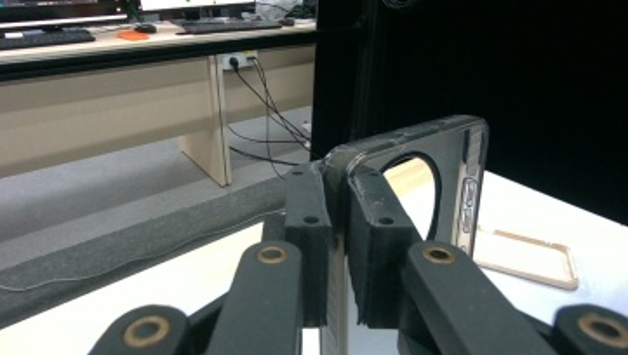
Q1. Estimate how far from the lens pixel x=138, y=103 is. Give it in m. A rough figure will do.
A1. 1.5

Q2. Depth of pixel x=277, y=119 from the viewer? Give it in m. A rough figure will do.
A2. 2.2

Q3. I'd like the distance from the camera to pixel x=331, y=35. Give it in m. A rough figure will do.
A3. 1.4

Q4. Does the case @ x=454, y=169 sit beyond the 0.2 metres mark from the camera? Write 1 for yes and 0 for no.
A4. 0

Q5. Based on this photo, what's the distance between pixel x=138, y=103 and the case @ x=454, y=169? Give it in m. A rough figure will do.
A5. 1.6

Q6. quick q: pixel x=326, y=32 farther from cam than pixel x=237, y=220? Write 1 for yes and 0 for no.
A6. 0

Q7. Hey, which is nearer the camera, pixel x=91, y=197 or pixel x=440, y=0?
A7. pixel x=440, y=0

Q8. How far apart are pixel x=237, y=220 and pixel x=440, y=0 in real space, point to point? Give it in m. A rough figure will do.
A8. 1.2

